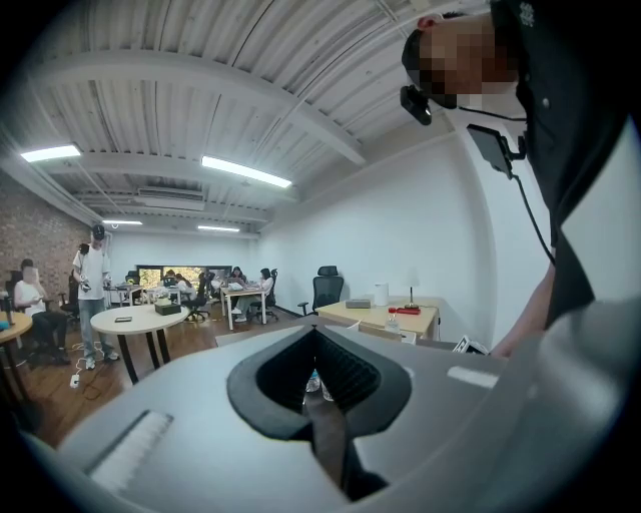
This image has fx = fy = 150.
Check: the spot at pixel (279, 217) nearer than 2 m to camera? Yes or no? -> No
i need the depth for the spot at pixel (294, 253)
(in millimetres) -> 3297 mm
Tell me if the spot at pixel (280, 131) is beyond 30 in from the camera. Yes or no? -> Yes
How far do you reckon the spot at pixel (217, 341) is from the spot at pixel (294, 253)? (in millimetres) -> 2645 mm
